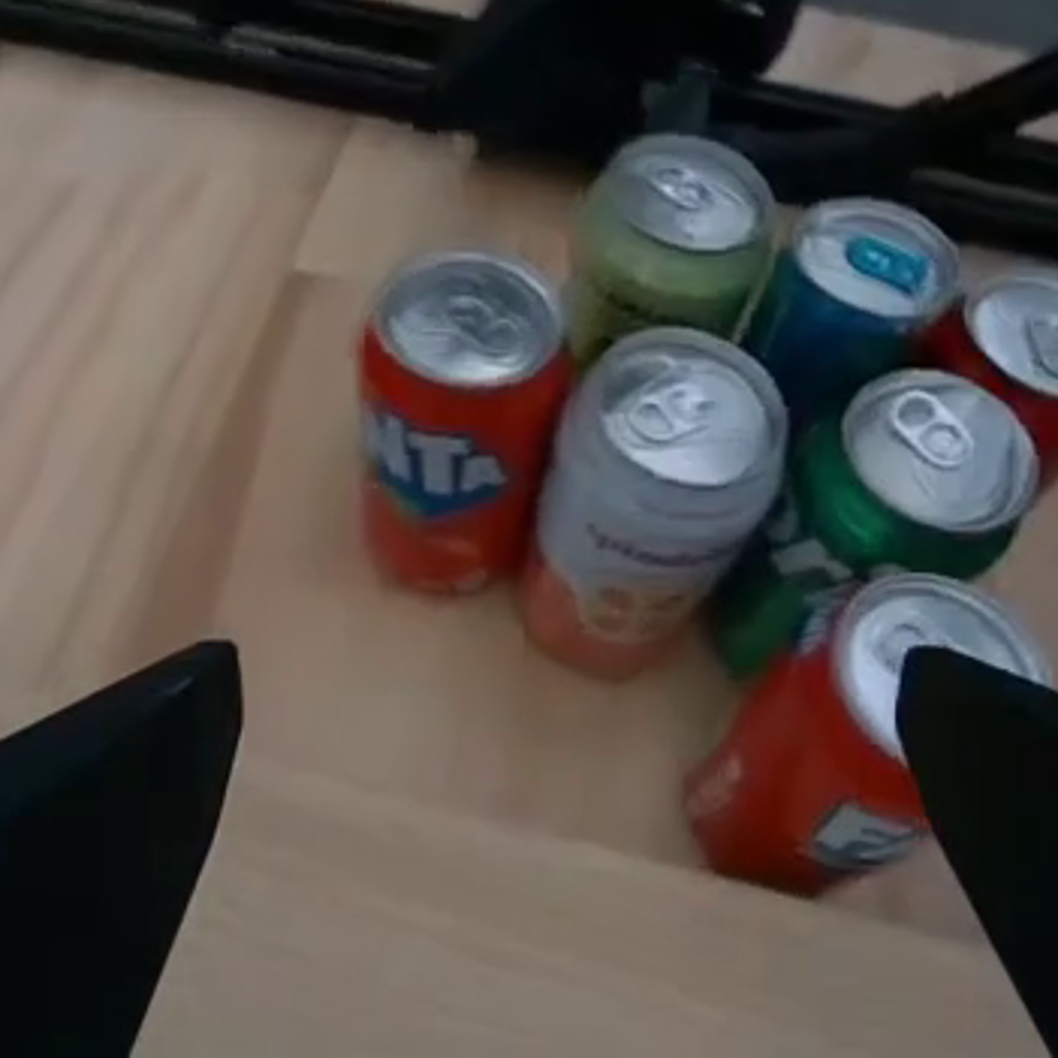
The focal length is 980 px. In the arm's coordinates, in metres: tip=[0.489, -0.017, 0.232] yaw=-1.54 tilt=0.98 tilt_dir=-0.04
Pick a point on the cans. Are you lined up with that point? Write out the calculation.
Cans: pixel (730, 489)
Where the gripper would land if lowered straight down: (463, 1003)
Error right in the image: about 0.064 m
Error up in the image: about 0.113 m
Image right, in the arm's axes = (cos(yaw), sin(yaw)) = (cos(-1.54), sin(-1.54)) = (0.031, -1.000)
Image up, in the arm's axes = (-sin(yaw), cos(yaw)) = (1.000, 0.031)
Move = error right * image right + error up * image up = 0.064 * (0.031, -1.000) + 0.113 * (1.000, 0.031) = (0.115, -0.060) m
Goal = tip + move = (0.489, -0.017) + (0.115, -0.060) = (0.604, -0.077) m
Distance to move = sqrt(0.115^2 + (-0.060)^2) = 0.130 m
Lined up (within 0.02 m)? 0.130 >= 0.02, so no
